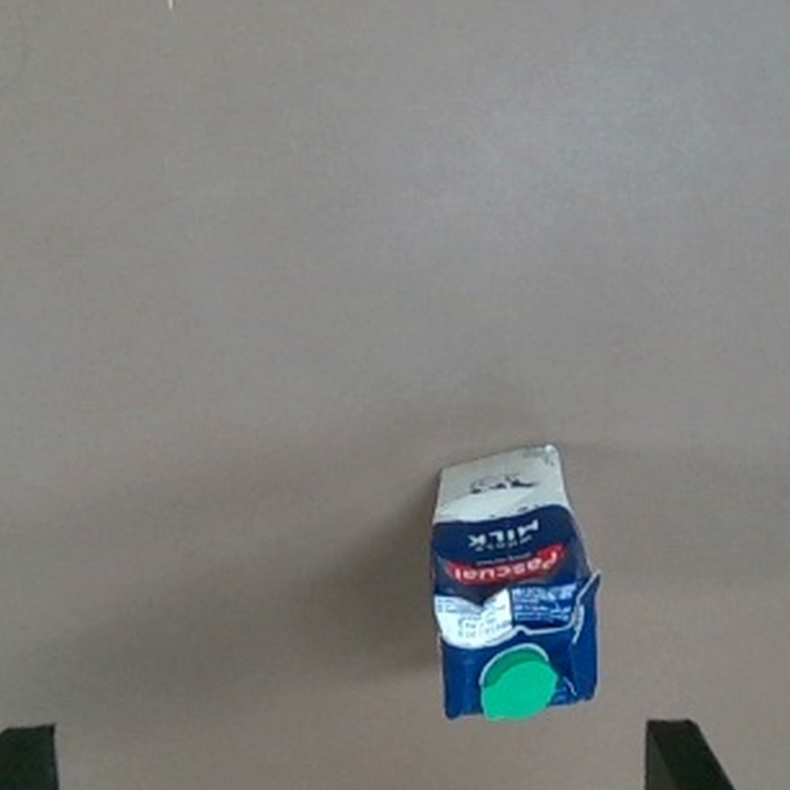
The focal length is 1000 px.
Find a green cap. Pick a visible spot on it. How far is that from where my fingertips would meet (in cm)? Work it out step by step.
Where the fingertips would meet: at (352, 739), depth ≈ 16.4 cm
Green cap: at (518, 680), depth ≈ 43.0 cm
Forward = object depth − fingertip depth = 43.0 − 16.4 = 26.6 cm
Right of the fingertips ≈ 5.4 cm
Down from the fingertips ≈ 7.1 cm
Straight-line distance = √(forward² + right² + down²) = √(26.6² + 5.4² + 7.1²) = 28.1 cm
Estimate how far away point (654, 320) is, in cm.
61.4
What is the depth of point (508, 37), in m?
0.598
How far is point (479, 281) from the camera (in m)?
0.615
